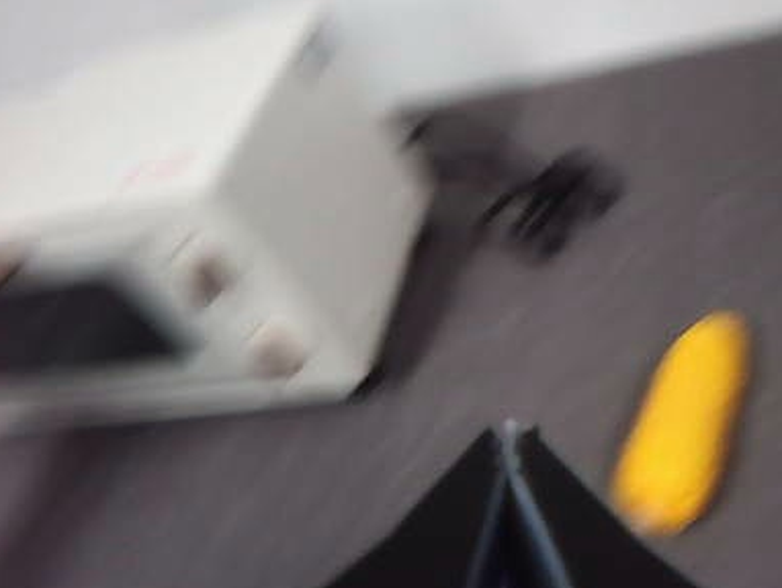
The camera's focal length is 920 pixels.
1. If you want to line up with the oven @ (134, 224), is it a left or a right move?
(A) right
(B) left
B
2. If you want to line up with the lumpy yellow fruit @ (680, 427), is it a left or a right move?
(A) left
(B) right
B
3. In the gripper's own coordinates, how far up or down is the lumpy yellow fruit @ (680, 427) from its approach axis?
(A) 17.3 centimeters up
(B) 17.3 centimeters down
B
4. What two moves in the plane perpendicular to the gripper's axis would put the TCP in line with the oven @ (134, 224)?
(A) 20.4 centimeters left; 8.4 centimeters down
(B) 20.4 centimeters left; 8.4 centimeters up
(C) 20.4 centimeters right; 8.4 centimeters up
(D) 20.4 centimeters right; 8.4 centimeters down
A
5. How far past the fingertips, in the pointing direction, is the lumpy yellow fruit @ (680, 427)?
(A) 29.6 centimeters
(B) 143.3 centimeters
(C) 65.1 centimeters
A
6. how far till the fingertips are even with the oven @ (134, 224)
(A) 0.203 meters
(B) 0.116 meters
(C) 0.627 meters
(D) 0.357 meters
D
